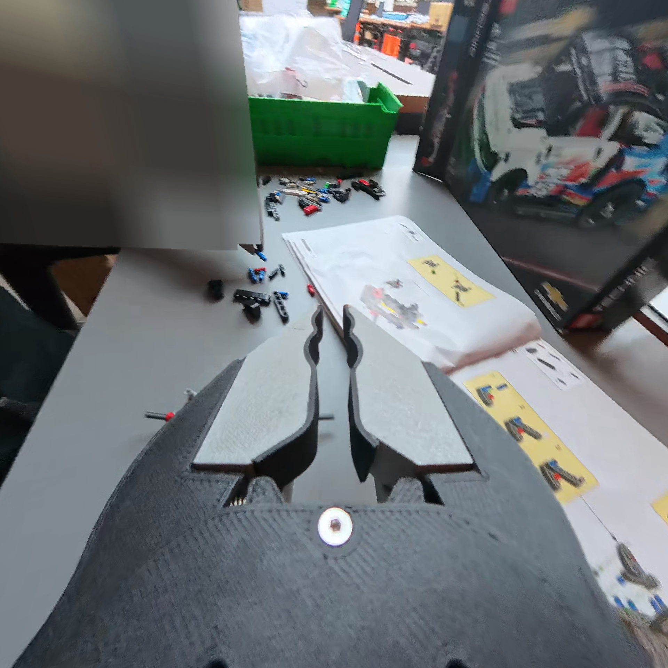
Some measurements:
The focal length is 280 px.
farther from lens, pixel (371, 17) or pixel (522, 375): pixel (371, 17)
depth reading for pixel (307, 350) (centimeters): 10
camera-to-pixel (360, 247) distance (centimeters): 38
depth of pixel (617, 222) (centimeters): 24
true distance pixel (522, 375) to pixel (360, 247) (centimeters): 24
